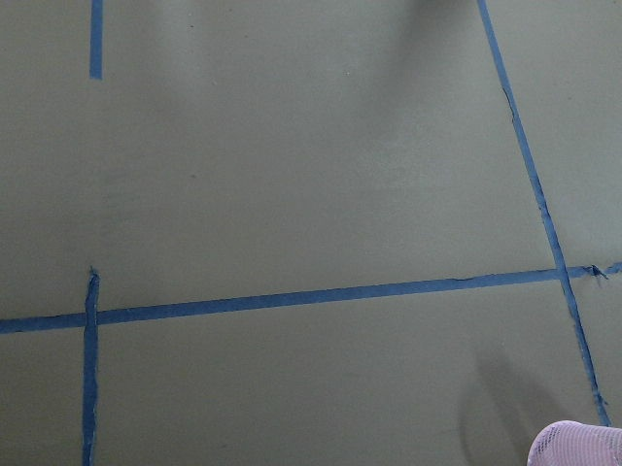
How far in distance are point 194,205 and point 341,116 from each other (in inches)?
6.31

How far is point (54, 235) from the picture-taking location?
1.137ft

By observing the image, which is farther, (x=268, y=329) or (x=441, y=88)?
(x=441, y=88)

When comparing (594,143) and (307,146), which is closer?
(307,146)

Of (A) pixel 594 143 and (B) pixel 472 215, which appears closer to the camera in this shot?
(B) pixel 472 215

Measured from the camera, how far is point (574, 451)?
0.318 m

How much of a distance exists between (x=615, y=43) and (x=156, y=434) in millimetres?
625

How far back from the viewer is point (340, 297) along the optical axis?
37.1 centimetres

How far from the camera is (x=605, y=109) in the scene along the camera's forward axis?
0.488m

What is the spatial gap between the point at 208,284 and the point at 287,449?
13.6 centimetres

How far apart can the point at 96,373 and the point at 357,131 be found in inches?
11.62

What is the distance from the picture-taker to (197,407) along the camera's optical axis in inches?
12.88

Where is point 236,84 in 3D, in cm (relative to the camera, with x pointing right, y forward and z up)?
(-6.9, 41.6, 13.9)

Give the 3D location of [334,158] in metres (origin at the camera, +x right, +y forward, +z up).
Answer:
(0.021, 0.410, 0.070)

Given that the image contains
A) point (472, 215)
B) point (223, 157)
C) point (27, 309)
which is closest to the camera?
point (27, 309)

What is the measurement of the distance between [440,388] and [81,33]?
437mm

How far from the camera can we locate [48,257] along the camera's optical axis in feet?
1.118

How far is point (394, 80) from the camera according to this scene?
45.0 cm

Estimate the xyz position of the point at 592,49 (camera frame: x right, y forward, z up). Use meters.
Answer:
(0.321, 0.513, 0.213)

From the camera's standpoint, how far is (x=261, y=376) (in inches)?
13.45

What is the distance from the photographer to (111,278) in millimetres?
344

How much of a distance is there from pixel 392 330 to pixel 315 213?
118 millimetres

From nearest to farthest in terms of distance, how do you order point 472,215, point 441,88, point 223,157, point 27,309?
1. point 27,309
2. point 223,157
3. point 472,215
4. point 441,88
